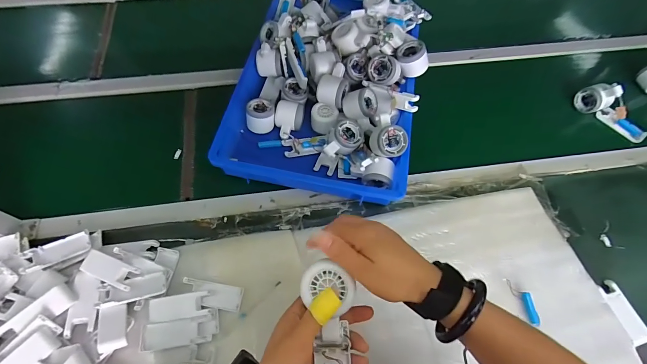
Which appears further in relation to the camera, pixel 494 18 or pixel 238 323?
pixel 494 18

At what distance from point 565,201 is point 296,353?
646mm

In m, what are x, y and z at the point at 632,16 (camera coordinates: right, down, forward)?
(1.259, -0.674, 1.351)

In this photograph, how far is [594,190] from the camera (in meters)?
0.68

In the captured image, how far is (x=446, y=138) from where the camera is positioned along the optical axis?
3.765 feet

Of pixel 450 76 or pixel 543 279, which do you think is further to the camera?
pixel 450 76

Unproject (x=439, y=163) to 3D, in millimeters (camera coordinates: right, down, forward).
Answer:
(421, -67, 1179)

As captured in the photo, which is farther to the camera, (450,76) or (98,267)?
(450,76)

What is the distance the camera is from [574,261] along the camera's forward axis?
23.12 inches

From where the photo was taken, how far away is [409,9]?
0.76m

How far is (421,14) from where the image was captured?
789 millimetres

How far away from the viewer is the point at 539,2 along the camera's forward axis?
126.6 cm

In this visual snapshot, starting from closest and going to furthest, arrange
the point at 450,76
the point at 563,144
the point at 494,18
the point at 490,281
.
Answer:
the point at 490,281 < the point at 563,144 < the point at 450,76 < the point at 494,18

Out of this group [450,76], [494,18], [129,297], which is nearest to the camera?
[129,297]

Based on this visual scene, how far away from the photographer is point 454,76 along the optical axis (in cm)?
107.9

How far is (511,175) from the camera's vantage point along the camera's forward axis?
66.4 cm

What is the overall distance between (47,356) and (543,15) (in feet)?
5.99

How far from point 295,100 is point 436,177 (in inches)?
13.36

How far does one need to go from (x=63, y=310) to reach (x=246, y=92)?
50.1 centimetres

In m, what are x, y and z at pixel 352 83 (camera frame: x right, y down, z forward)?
(0.059, -0.205, 0.677)

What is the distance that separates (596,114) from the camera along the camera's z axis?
2.511 ft

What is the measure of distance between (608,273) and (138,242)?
0.86 m

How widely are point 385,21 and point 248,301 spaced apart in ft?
2.05
